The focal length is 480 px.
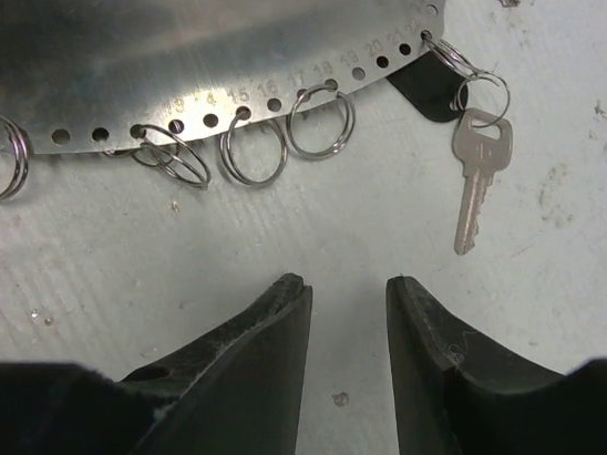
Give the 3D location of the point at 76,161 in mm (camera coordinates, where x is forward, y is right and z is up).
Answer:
(142, -63, 19)

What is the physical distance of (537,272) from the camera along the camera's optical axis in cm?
17.6

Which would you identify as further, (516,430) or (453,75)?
(453,75)

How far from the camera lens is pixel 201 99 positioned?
0.149 meters

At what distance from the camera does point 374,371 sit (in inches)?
6.32

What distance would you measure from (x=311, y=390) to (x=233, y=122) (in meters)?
0.088

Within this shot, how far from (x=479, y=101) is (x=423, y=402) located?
4.96 inches

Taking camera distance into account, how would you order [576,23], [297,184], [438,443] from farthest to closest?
[576,23] → [297,184] → [438,443]

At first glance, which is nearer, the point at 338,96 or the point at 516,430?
the point at 516,430

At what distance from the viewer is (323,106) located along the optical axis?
0.519 ft

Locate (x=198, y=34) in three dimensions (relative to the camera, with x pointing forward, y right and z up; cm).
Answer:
(15.0, -3.1, 5.9)

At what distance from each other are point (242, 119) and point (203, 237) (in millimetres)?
38

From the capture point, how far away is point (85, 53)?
0.143 meters

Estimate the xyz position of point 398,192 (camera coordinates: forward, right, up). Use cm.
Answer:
(16.4, 3.3, 1.2)

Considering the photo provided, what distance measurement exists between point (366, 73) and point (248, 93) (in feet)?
0.132

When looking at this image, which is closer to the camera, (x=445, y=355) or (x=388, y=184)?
(x=445, y=355)

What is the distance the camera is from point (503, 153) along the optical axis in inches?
6.76

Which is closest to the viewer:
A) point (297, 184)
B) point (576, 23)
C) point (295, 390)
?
point (295, 390)

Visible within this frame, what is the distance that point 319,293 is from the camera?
0.157 meters

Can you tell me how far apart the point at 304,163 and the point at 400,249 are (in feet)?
0.144

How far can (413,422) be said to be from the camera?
3.79 inches

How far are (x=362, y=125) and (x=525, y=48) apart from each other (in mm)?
76

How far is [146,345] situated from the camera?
0.476ft
